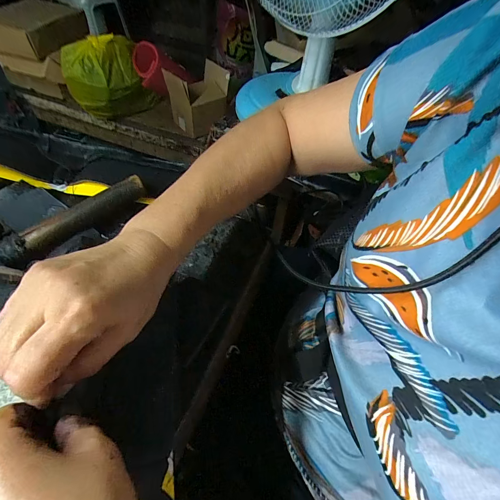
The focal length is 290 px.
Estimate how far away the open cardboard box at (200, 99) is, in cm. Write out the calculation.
Endpoints: (206, 60), (206, 134)
Real size ≈ 23.8 cm
Size in pixels = 134 - 60 = 74 px
Depth = focal length × real size / size in pixels = 290 × 23.8 / 74 = 93.3 cm
